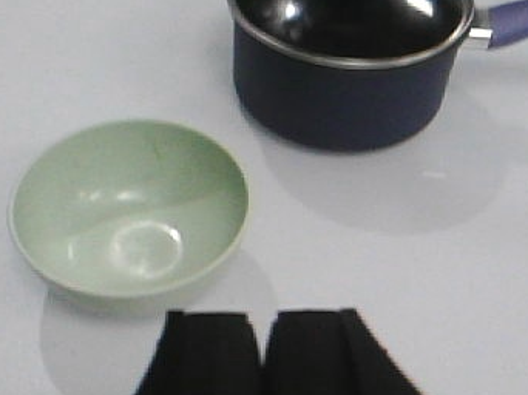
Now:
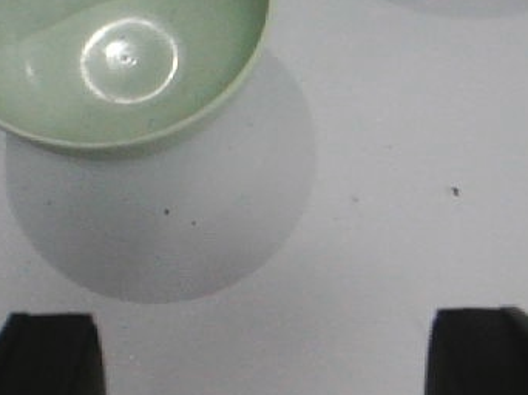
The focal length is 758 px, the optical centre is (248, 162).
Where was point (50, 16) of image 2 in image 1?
[85, 223]
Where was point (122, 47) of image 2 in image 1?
[139, 240]
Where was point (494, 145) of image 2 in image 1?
[414, 323]
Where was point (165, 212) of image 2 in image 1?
hidden
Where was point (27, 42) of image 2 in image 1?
[66, 240]
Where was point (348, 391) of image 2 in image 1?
out of view
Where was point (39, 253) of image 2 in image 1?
[62, 392]
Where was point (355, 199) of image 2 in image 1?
hidden
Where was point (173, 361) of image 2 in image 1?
out of view
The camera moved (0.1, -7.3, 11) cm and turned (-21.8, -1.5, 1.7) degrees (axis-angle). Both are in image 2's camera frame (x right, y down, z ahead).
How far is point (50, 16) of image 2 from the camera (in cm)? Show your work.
Match in image 1: (85, 223)
Lens distortion: small
Without the rotation = (85, 223) rotated by (21.8, 1.5, -1.7) degrees = (97, -67)
Parallax in y = -67 - 16 = -83 px
Pixels from centre = -67 - 162 = -229 px
Depth = (focal length * move down - pixels from centre * move ahead) / parallax = (758 * (-7.3) - (-229) * 11) / (-83) = (-5533.4 - (-2519)) / (-83) = -3014.4 / (-83) = 36.3 cm
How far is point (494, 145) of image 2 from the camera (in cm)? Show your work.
Match in image 1: (414, 323)
Lens distortion: small
Without the rotation = (414, 323) rotated by (21.8, 1.5, -1.7) degrees = (434, 26)
Parallax in y = 26 - 145 = -119 px
Pixels from centre = 26 - 162 = -136 px
Depth = (focal length * move down - pixels from centre * move ahead) / parallax = (758 * (-7.3) - (-136) * 11) / (-119) = (-5533.4 - (-1496)) / (-119) = -4037.4 / (-119) = 33.9 cm
